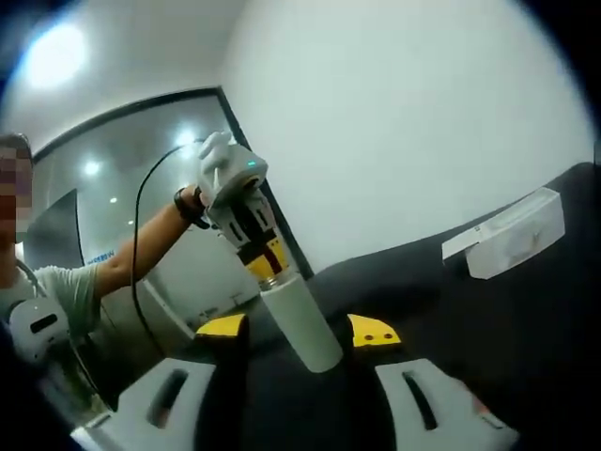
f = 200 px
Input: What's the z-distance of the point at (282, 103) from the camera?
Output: Roughly 860 mm
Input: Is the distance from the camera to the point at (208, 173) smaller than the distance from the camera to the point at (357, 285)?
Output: Yes
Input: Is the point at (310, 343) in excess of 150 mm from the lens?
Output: Yes
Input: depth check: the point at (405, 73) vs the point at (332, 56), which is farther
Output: The point at (332, 56)
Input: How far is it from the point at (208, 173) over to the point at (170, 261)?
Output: Roughly 883 mm
